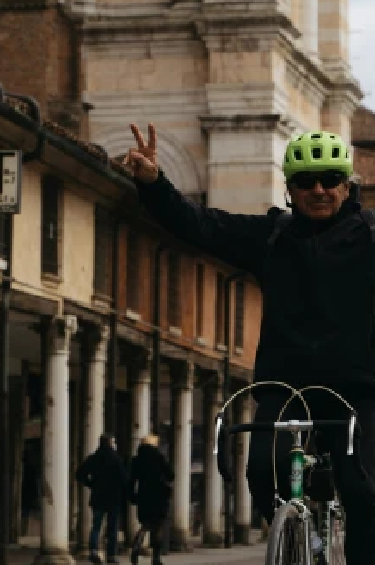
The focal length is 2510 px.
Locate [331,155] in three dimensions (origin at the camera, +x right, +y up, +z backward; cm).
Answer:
(53, 47, -926)

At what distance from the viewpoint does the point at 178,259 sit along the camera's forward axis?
1676 inches

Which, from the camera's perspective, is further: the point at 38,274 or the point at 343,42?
the point at 343,42

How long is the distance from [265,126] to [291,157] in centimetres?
4658

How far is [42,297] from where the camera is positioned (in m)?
33.0

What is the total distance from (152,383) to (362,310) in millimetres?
31378

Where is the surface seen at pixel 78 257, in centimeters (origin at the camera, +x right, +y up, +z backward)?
(-153, 35, -3528)

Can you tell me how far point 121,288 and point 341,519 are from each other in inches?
1134

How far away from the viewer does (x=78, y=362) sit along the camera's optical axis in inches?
1651

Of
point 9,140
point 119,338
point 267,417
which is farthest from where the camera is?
point 119,338

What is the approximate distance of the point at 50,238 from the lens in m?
33.8

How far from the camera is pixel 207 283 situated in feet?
149

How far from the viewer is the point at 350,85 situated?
6298cm

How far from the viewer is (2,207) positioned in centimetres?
2962

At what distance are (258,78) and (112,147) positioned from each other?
379 centimetres

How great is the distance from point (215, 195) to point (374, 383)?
4673 centimetres

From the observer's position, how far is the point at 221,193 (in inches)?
2194

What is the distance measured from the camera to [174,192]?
930 cm

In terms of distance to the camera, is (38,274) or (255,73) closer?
(38,274)

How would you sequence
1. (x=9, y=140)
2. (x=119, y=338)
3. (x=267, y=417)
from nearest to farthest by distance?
(x=267, y=417), (x=9, y=140), (x=119, y=338)

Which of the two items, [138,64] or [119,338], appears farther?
[138,64]

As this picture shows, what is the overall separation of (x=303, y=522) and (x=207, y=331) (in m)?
36.5

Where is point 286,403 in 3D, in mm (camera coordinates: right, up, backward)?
(354, -434, -8996)
